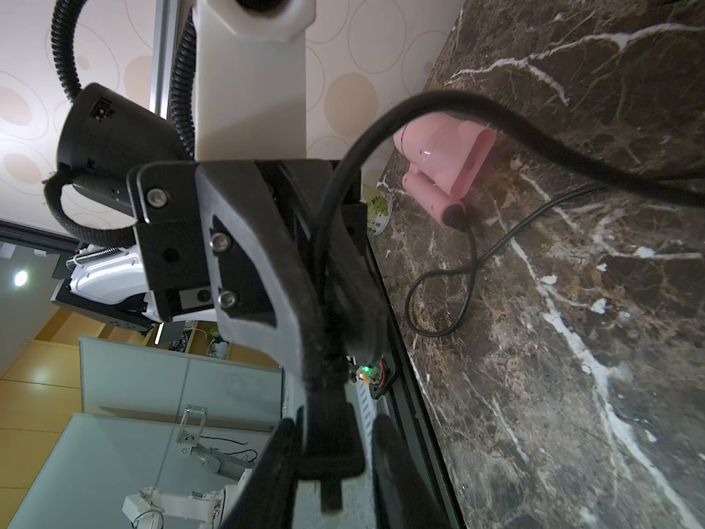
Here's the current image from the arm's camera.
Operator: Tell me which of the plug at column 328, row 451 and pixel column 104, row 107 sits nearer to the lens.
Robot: plug at column 328, row 451
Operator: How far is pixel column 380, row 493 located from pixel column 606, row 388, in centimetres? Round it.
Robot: 19
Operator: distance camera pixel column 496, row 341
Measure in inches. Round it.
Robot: 11
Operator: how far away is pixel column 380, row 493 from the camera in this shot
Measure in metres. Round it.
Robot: 0.08
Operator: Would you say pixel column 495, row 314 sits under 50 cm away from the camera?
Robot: yes
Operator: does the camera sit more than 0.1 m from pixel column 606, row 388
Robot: yes
